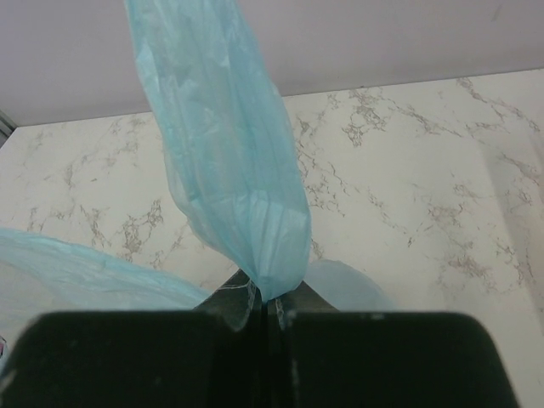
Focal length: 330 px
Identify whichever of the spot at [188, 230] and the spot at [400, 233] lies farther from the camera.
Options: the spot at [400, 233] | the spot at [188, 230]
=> the spot at [188, 230]
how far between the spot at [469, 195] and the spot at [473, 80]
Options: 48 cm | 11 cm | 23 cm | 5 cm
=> 23 cm
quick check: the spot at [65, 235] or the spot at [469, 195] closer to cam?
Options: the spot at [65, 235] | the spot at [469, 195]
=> the spot at [469, 195]
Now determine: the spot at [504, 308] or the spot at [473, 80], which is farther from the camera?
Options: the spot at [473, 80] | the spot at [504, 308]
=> the spot at [473, 80]
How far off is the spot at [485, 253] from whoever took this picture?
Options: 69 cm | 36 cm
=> 36 cm
